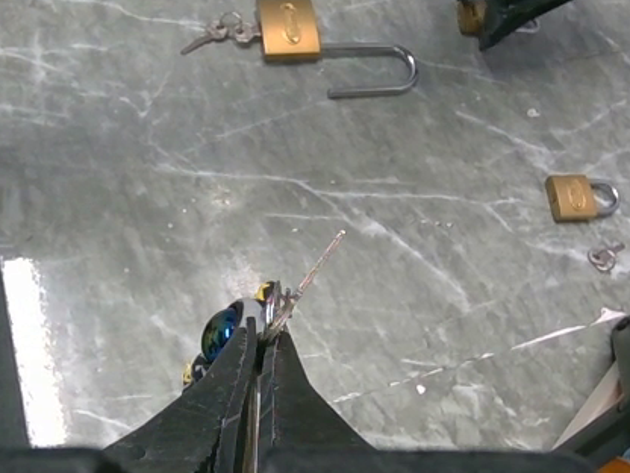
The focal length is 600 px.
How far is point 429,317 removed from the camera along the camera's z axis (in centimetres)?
42.9

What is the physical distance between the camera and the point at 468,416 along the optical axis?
16.02 inches

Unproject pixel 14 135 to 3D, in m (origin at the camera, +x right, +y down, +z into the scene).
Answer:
(-0.220, -0.074, 0.428)

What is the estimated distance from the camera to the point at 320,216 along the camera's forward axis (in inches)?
17.49

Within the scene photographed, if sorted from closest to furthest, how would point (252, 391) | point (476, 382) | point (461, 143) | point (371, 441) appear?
point (252, 391) → point (371, 441) → point (476, 382) → point (461, 143)

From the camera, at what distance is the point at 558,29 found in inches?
21.85

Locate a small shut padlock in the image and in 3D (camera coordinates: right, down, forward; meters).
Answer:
(579,196), at (0.205, -0.031, 0.476)

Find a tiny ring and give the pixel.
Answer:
[606,258]

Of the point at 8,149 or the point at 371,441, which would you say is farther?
the point at 8,149

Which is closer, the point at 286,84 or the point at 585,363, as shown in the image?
the point at 585,363

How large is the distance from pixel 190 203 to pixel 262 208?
53 mm

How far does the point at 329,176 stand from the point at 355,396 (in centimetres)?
16.5

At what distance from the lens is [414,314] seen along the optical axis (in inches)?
16.86

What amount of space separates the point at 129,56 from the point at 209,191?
0.132 m

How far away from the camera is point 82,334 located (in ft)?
1.255

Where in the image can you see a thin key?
(311, 275)

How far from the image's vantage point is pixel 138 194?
0.426 metres

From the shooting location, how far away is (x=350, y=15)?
1.707 feet

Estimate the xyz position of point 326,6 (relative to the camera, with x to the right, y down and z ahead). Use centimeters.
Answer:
(0.9, -19.5, 51.9)

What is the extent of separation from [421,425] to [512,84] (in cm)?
30.0
